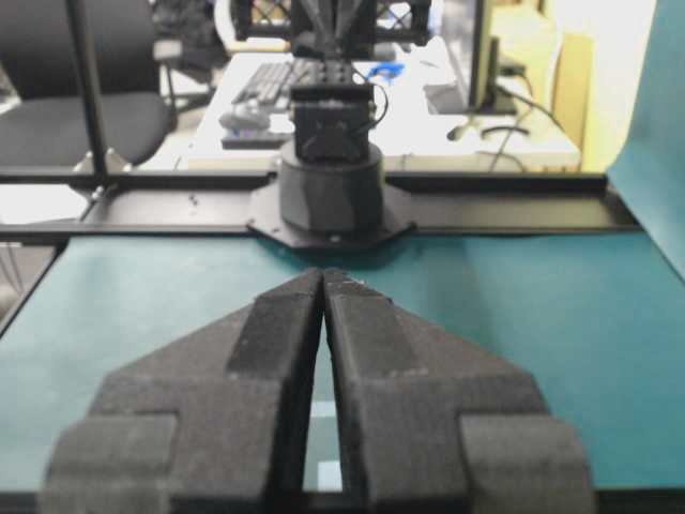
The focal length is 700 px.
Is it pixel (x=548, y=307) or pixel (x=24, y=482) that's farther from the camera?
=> pixel (x=548, y=307)
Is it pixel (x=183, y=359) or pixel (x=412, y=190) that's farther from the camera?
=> pixel (x=412, y=190)
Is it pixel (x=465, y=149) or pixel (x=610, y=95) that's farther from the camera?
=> pixel (x=610, y=95)
